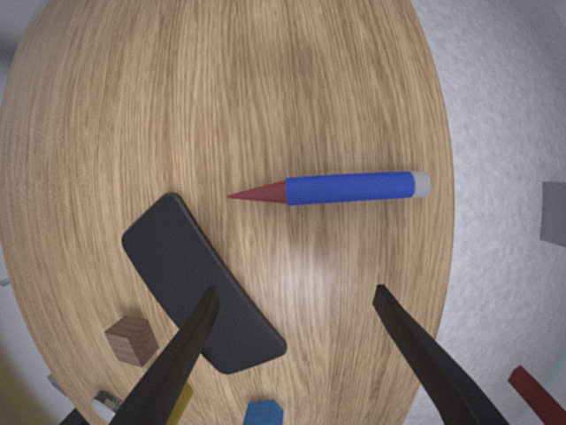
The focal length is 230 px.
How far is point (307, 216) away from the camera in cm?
14.9

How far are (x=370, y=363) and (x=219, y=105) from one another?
0.801 ft

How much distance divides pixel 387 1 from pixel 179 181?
0.768ft

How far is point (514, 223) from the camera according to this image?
97.6cm

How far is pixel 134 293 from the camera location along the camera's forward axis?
170 millimetres

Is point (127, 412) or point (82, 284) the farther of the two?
point (82, 284)

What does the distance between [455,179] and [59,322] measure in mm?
1570

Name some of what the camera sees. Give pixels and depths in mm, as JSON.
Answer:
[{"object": "can", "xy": [110, 399], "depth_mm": 193}, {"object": "block", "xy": [263, 413], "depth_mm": 156}, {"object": "phone", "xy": [185, 277], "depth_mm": 154}, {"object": "cube", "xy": [132, 340], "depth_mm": 143}, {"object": "marker", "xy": [340, 188], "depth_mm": 128}]

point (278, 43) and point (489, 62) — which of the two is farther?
point (489, 62)

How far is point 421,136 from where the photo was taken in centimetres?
13.6

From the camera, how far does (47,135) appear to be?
0.531ft

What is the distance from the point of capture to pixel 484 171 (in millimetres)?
967

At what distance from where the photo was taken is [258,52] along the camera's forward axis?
0.137 m

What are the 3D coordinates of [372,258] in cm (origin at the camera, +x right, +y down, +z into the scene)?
(6.3, 3.3, 14.9)

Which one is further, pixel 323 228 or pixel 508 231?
pixel 508 231

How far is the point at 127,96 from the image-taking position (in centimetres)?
14.9

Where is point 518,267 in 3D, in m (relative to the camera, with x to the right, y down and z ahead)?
(1.773, 0.416, 1.003)

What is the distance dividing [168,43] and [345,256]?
0.226m
